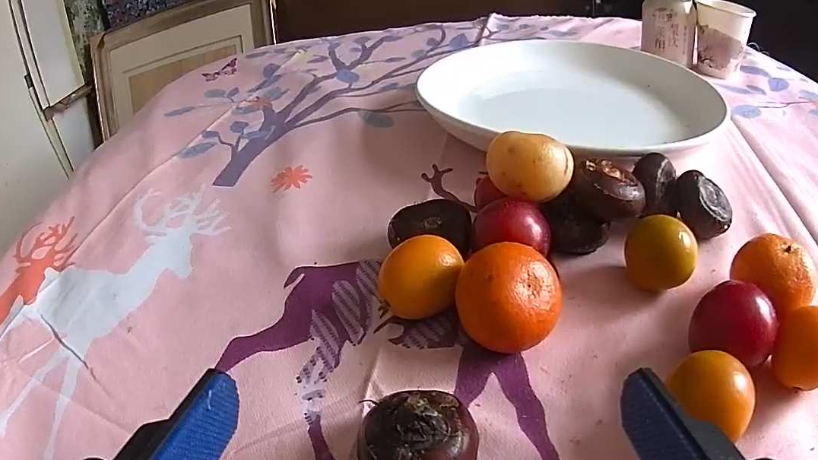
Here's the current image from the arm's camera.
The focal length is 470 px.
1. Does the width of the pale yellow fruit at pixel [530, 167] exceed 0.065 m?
No.
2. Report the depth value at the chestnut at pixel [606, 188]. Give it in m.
0.219 m.
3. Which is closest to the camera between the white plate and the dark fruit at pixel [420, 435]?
The dark fruit.
